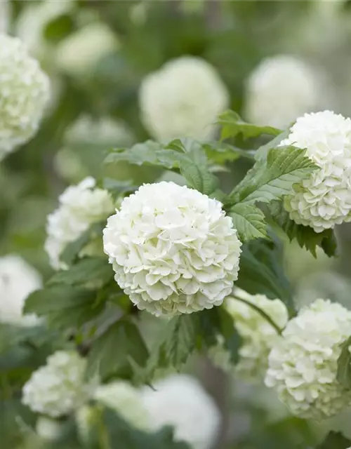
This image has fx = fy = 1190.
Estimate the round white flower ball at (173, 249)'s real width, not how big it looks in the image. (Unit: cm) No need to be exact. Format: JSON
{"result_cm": 7}
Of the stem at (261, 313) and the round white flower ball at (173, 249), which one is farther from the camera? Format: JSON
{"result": "stem"}
